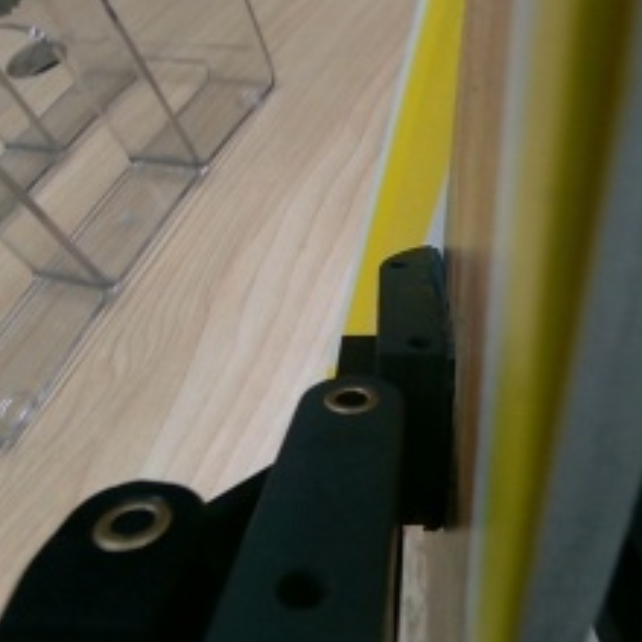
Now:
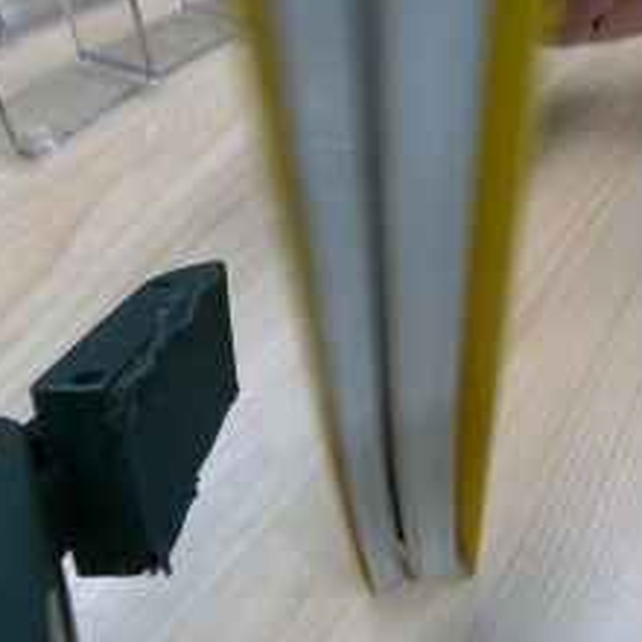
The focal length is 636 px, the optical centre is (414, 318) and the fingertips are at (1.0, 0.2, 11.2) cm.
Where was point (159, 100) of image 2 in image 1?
[123, 311]
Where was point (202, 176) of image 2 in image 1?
[182, 421]
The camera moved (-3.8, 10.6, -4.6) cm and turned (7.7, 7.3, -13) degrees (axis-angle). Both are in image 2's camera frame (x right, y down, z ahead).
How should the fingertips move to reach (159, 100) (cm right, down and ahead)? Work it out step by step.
Same point in image 1: (123, 311)
Lens distortion: small
Without the rotation = (123, 311) rotated by (-7.7, -7.3, 13) degrees = (19, 319)
Shift in y = 319 - 100 = 219 px
Pixels from centre = 319 - 318 = 1 px
Depth = (focal length × move down - pixels from centre × move ahead) / shift = (636 × 10.6 - 1 × (-4.6)) / 219 = (6741.6 - (-4.6)) / 219 = 6746.2 / 219 = 30.8 cm
Right of the camera ≈ -12.5 cm
Down from the camera ≈ -10.6 cm
From the fingertips = (right, down, depth) - fingertips = (-12.5, -10.6, 30.8) - (1.0, 0.2, 11.2) = (-13.5, -10.8, 19.6) cm
Would the fingertips close on that exact spot? no
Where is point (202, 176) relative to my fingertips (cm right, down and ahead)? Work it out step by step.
Same point in image 1: (182, 421)
Lens distortion: small
Without the rotation = (182, 421) rotated by (-7.7, -7.3, 13) degrees = (48, 449)
Shift in y = 449 - 176 = 273 px
Pixels from centre = 449 - 318 = 131 px
Depth = (focal length × move down - pixels from centre × move ahead) / shift = (636 × 10.6 - 131 × (-4.6)) / 273 = (6741.6 - (-602.6)) / 273 = 7344.2 / 273 = 26.9 cm
Right of the camera = (x - centre x) × depth / focal length = (202 - 414) × 26.9 / 636 = -9.0 cm
Down from the camera = (y - centre y) × depth / focal length = (176 - 318) × 26.9 / 636 = -6.0 cm
From the fingertips = (right, down, depth) - fingertips = (-9.0, -6.0, 26.9) - (1.0, 0.2, 11.2) = (-10.0, -6.2, 15.7) cm
Would the fingertips close on that exact spot? no
